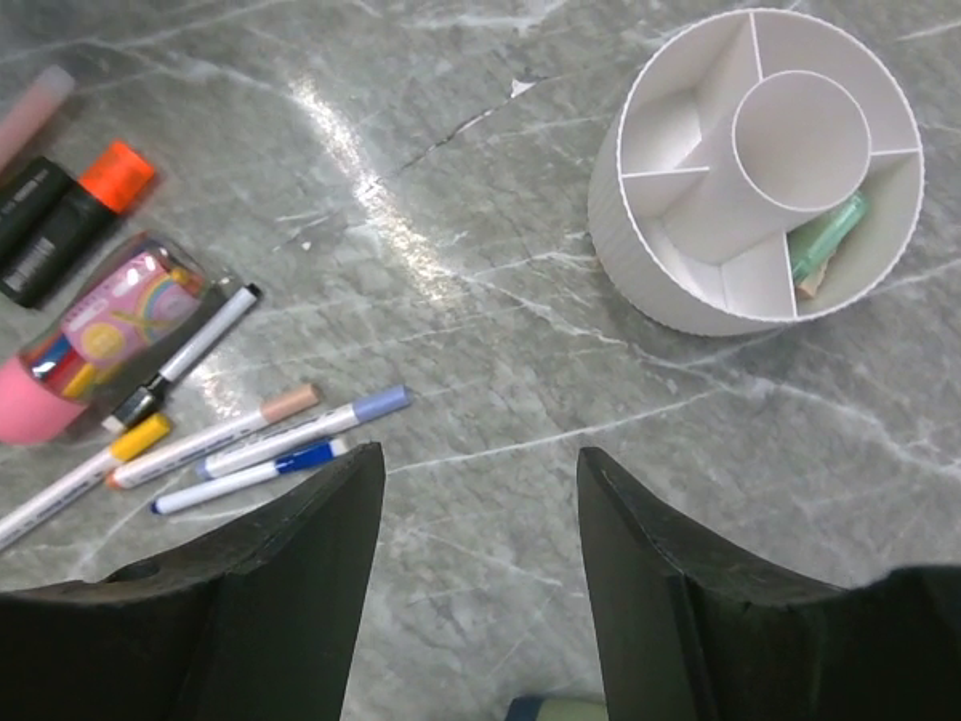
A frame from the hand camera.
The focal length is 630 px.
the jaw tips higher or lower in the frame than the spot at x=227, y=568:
Higher
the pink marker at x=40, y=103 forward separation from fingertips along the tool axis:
25.4 centimeters
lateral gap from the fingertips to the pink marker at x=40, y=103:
Left: 24.9 centimeters
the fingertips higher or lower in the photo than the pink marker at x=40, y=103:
Lower
